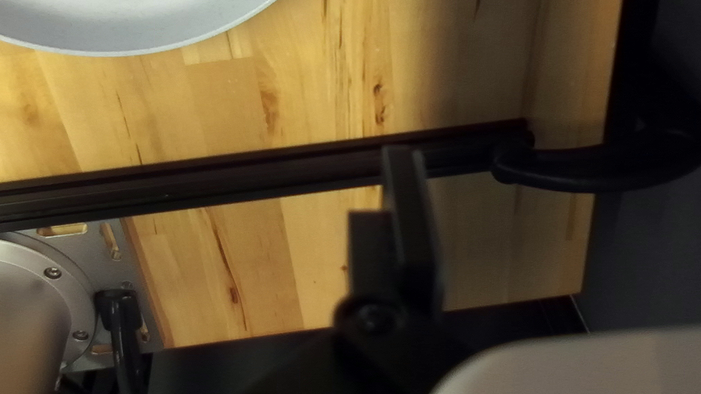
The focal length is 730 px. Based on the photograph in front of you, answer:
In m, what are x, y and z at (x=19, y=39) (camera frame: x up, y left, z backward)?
(0.073, 0.153, -0.333)

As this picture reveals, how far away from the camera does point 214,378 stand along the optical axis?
0.70 metres

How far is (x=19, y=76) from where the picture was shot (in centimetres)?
36.4

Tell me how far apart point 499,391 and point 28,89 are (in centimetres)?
35.3

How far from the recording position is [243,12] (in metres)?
0.34

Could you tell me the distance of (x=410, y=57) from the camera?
0.38 m

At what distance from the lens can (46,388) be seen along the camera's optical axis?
0.39 meters

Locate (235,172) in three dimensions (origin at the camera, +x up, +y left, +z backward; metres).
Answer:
(0.014, 0.063, -0.399)

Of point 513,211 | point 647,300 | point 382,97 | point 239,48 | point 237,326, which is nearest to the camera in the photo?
point 239,48

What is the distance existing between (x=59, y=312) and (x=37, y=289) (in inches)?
0.81

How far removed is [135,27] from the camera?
13.71 inches

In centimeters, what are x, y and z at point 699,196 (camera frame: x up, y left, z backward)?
(0.0, -22.2, -47.5)

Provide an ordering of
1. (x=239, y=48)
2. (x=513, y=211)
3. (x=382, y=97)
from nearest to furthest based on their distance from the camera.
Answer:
(x=239, y=48) → (x=382, y=97) → (x=513, y=211)

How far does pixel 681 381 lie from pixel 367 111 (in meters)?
0.34

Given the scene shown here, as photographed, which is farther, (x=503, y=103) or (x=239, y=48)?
(x=503, y=103)

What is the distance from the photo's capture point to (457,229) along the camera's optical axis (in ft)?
1.51

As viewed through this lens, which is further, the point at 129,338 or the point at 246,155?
the point at 129,338

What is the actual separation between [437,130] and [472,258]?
0.10 m

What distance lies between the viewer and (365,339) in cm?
10.0

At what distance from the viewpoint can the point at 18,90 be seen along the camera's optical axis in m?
0.37

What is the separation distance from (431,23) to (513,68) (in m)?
0.06

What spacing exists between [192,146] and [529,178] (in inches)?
7.15

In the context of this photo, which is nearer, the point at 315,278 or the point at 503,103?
the point at 503,103
